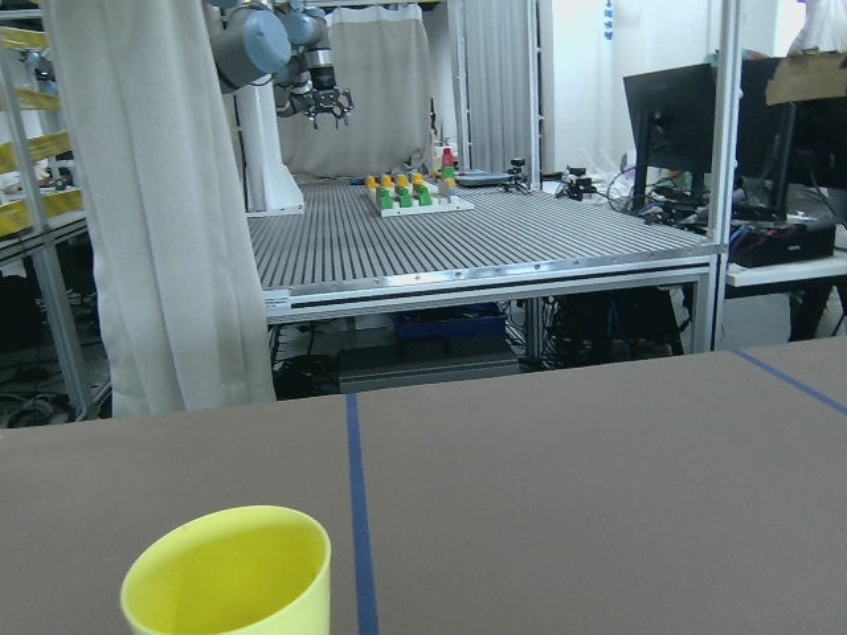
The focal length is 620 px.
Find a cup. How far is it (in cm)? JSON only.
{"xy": [242, 569], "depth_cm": 27.2}
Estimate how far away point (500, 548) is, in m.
0.37
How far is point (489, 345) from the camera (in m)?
1.58
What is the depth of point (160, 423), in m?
0.56
